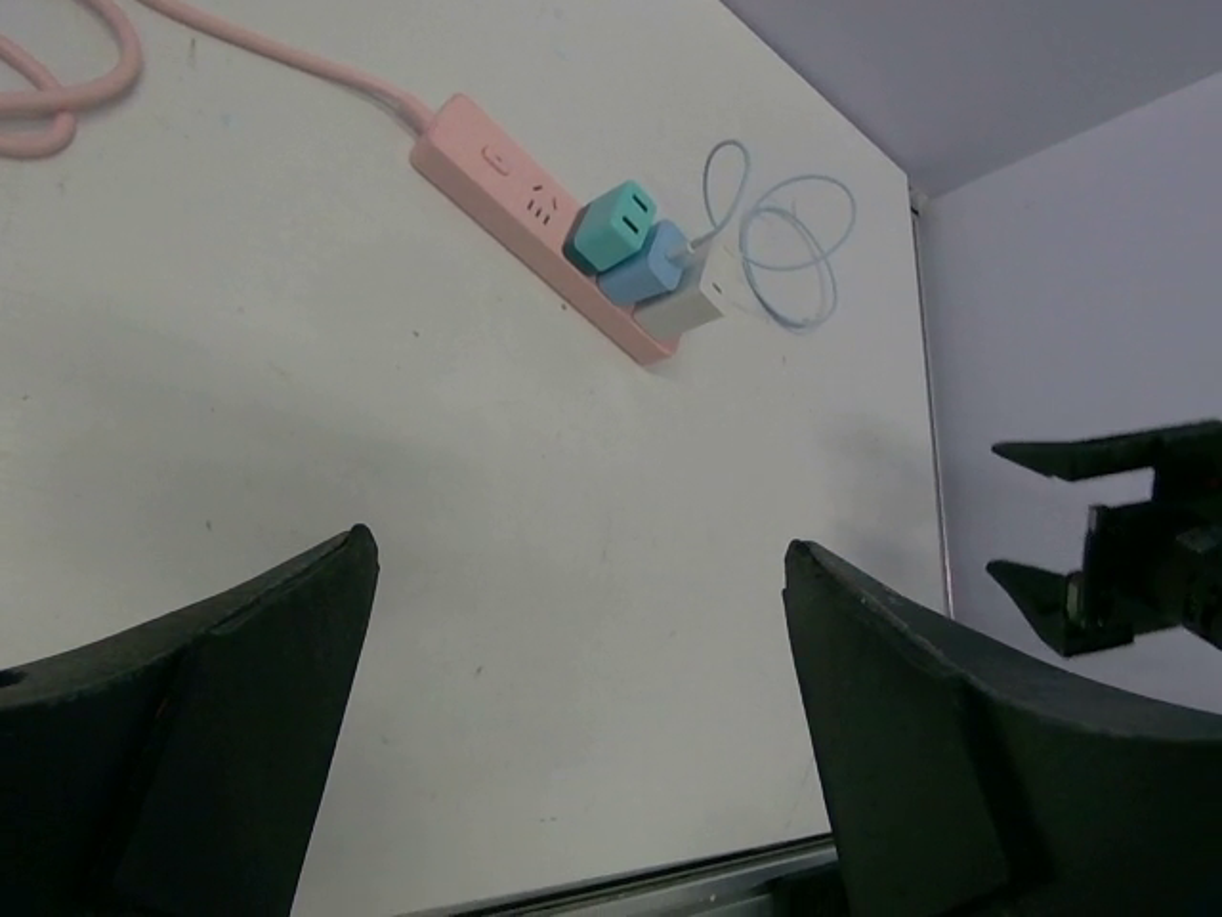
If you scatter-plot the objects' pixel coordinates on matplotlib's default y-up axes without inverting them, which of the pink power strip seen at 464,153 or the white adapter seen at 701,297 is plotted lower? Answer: The pink power strip.
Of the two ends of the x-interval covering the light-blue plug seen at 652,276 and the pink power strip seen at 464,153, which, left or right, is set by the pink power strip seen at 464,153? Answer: Left.
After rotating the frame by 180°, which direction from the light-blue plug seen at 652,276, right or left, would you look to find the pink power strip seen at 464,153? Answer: Right.
